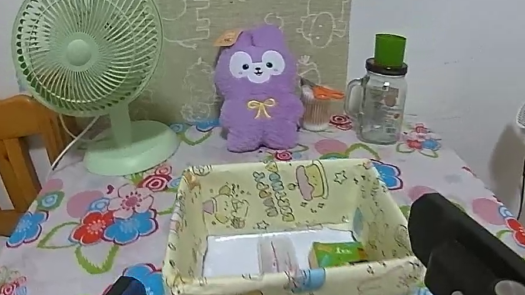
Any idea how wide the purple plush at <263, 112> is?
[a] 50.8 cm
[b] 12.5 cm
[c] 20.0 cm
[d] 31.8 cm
[b]
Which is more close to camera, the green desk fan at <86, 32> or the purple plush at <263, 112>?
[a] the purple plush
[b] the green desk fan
[b]
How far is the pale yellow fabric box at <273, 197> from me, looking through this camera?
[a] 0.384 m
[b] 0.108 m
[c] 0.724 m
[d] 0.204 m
[a]
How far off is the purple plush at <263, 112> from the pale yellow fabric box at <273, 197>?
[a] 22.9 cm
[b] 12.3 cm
[a]
